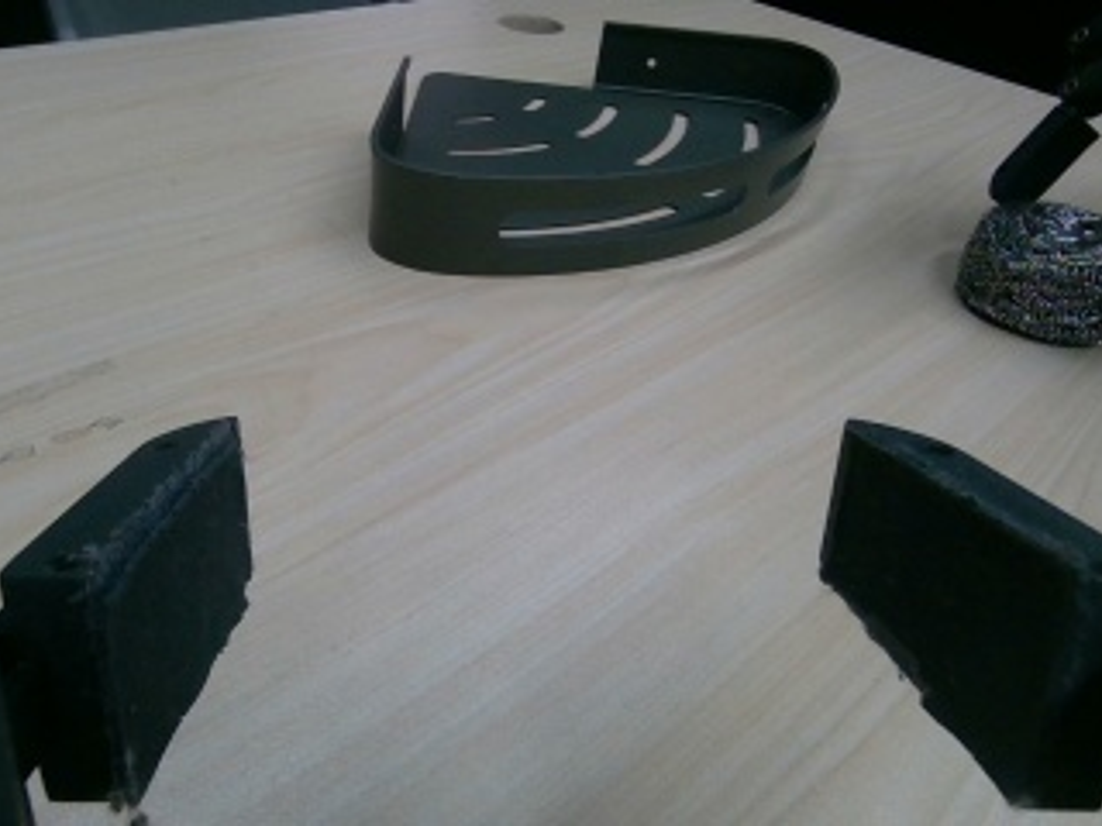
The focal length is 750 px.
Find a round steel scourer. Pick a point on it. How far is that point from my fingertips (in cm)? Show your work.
Where the fingertips would meet: at (535, 463), depth: about 11.4 cm
Round steel scourer: at (1058, 266), depth: about 27.4 cm
Forward = object depth - fingertip depth = 27.4 - 11.4 = 16.0 cm
Right of the fingertips: about 20.7 cm
Down from the fingertips: about -6.2 cm
Straight-line distance = sqrt(forward^2 + right^2 + down^2) = sqrt(16.0^2 + 20.7^2 + (-6.2)^2) = 26.9 cm
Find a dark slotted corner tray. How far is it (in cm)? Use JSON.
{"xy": [538, 180], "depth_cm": 27.0}
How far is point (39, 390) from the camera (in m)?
0.225
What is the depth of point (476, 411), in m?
0.233
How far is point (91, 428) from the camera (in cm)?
21.6
